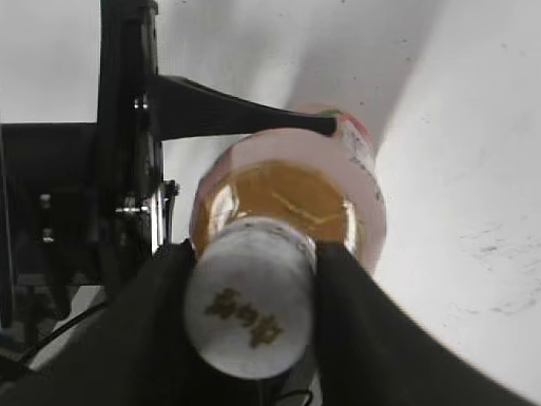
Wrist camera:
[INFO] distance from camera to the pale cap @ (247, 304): 11 cm
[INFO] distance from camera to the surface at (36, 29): 33 cm
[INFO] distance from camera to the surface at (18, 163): 18 cm
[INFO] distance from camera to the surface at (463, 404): 6 cm
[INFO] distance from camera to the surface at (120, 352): 8 cm
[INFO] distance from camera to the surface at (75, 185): 18 cm
